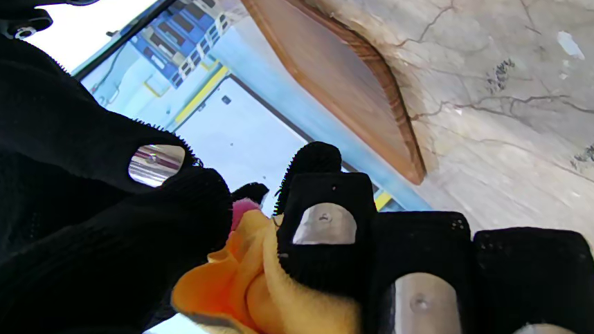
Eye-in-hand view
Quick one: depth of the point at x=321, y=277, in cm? 6.8 cm
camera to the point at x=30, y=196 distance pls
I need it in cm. 15.2 cm
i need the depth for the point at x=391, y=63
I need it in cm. 27.5 cm
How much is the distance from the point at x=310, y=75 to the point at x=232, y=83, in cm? 41.6 cm
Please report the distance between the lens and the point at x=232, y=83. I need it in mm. 892 mm
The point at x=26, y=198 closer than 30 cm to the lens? yes
